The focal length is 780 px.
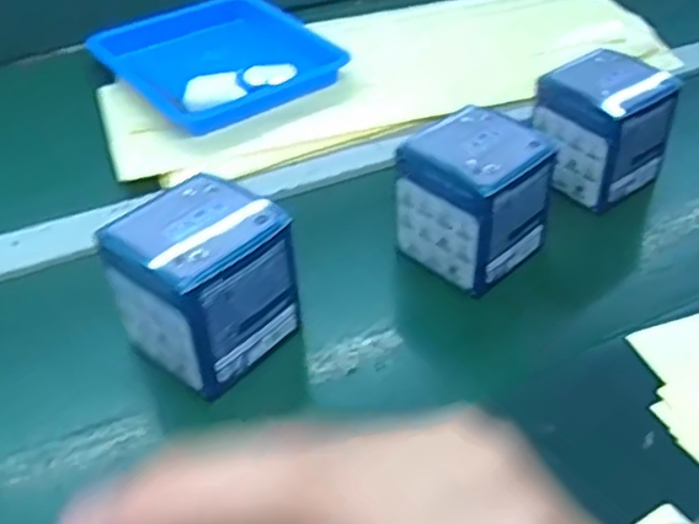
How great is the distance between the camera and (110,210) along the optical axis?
0.608 meters

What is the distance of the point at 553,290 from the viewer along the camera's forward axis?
58.0 centimetres

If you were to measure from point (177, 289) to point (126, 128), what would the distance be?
11.91 inches

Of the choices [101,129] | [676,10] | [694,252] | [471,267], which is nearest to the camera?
[471,267]

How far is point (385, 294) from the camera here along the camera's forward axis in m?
0.656

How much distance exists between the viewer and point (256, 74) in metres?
0.701

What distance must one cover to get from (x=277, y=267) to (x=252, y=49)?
341 millimetres

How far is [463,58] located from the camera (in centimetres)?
90.5

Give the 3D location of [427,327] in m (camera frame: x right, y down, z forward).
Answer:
(0.061, 0.051, 0.605)

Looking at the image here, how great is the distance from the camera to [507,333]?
0.590m

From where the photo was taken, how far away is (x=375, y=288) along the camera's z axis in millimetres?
656

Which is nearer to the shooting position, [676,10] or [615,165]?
[615,165]

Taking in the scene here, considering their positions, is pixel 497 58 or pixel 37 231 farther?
pixel 497 58

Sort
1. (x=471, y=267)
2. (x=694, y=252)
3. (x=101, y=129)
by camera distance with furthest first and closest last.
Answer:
(x=101, y=129)
(x=694, y=252)
(x=471, y=267)

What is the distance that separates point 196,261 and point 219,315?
0.112 ft

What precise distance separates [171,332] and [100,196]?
0.670 feet

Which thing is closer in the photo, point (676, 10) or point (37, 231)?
point (37, 231)

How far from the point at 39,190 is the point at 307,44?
264 mm

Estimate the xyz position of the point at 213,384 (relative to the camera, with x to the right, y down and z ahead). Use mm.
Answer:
(-81, 73, 487)

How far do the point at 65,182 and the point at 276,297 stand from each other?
0.843ft

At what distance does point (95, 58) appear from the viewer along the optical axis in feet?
2.503

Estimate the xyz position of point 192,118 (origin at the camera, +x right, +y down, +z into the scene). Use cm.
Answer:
(-12.7, -11.8, 65.8)

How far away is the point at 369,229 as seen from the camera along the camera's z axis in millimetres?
645
